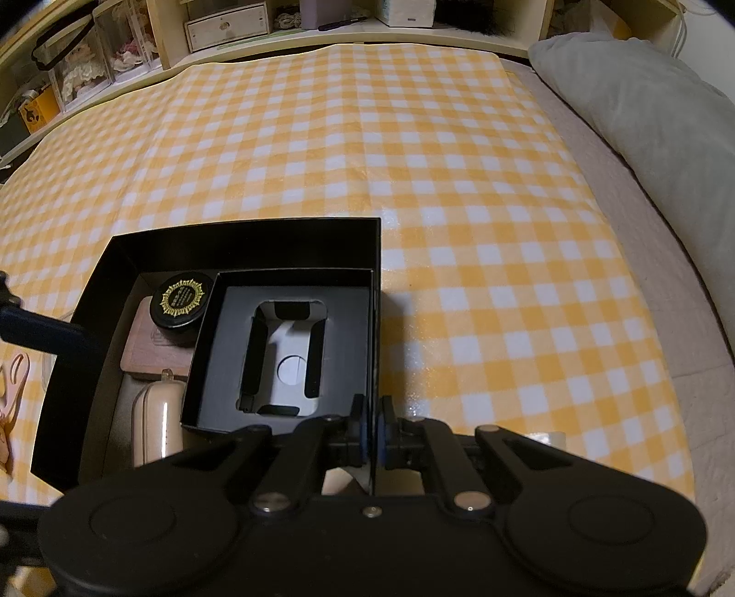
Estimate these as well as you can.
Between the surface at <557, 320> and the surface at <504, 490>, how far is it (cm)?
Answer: Straight-line distance, the surface at <504, 490> to the surface at <557, 320>: 19.7 centimeters.
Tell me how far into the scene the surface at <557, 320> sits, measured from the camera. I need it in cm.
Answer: The estimated depth of the surface at <557, 320> from the camera is 22.8 centimeters.
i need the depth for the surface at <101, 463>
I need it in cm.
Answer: Along the camera's viewing axis, the surface at <101, 463> is 16.4 centimeters out.
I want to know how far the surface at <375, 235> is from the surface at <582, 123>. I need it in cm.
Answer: Taking depth into account, the surface at <375, 235> and the surface at <582, 123> are 43.1 centimeters apart.
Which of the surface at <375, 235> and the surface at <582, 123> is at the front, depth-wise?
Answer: Out of the surface at <375, 235> and the surface at <582, 123>, closest to the camera is the surface at <375, 235>.
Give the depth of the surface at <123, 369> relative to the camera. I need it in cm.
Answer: The scene depth at the surface at <123, 369> is 19.2 centimeters.
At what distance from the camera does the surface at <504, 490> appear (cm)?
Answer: The range from the camera to the surface at <504, 490> is 6.5 centimeters.
